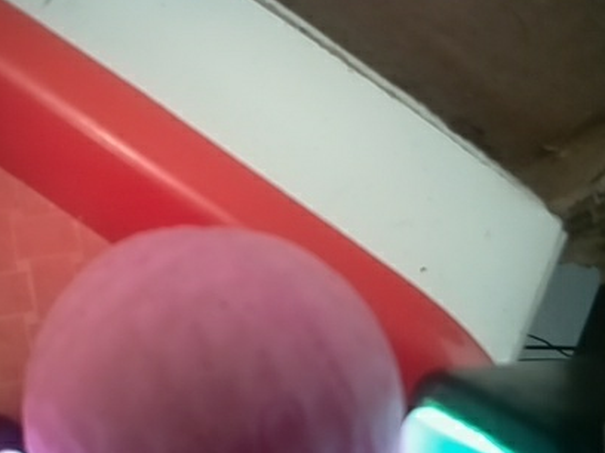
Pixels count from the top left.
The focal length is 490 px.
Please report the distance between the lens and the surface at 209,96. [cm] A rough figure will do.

In camera coordinates, the surface at 209,96 has a depth of 9 cm.

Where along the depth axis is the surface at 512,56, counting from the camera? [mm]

Along the camera's viewing axis, the surface at 512,56 is 106 mm out.

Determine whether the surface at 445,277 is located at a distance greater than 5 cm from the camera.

yes

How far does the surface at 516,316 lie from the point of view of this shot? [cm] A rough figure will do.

The camera is separated from the surface at 516,316 by 11 cm.

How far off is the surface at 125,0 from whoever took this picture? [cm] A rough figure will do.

In this image, the depth of the surface at 125,0 is roughly 9 cm.

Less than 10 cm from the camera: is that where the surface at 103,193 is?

yes

